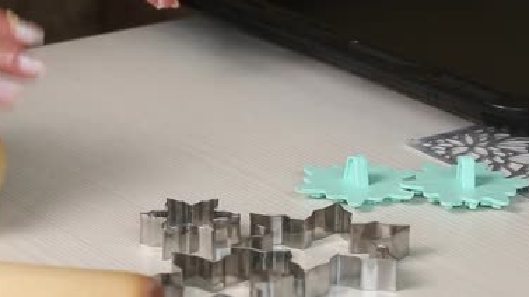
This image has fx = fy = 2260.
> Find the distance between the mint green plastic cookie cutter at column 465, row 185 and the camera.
It's 44.6 inches away.
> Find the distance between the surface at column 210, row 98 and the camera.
It's 49.8 inches away.
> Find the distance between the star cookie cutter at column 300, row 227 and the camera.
It's 42.3 inches away.
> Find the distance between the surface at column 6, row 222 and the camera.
It's 43.3 inches away.
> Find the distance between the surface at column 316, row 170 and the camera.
It's 45.3 inches away.
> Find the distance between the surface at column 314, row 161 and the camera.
It's 46.2 inches away.
